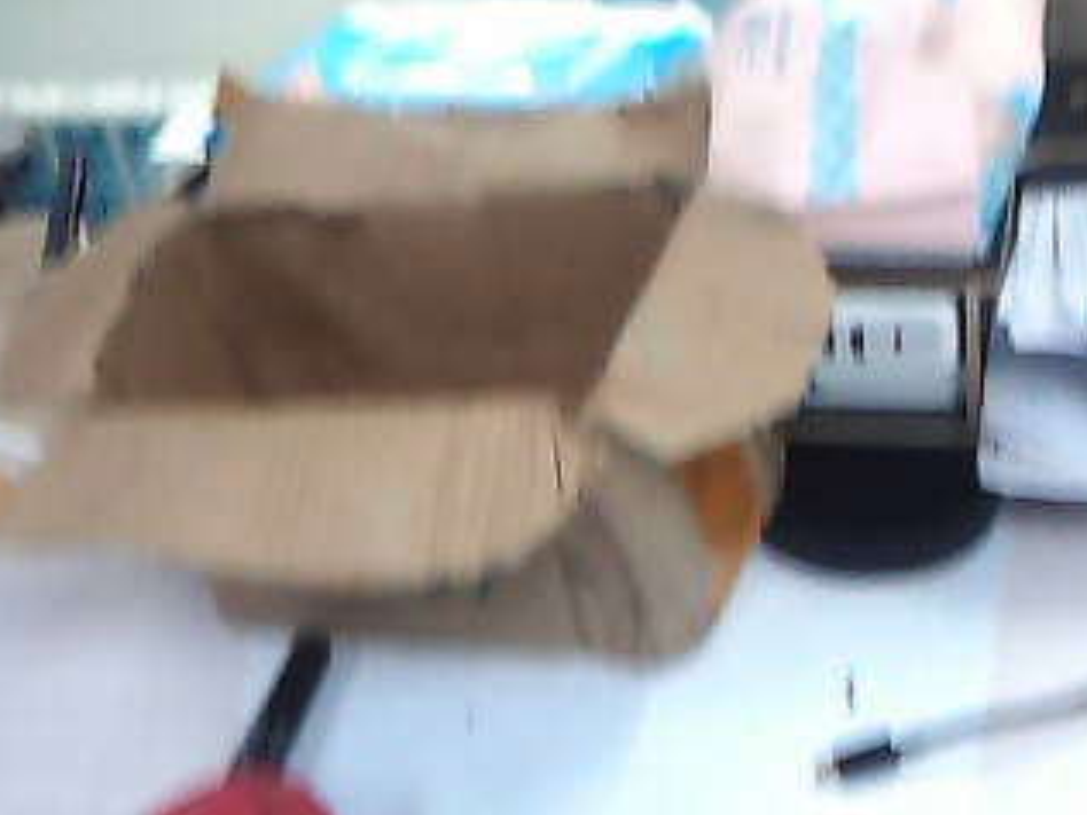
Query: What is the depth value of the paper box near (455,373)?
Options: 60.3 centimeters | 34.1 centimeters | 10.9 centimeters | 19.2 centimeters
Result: 60.3 centimeters
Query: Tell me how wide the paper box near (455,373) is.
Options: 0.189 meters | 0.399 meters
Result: 0.189 meters
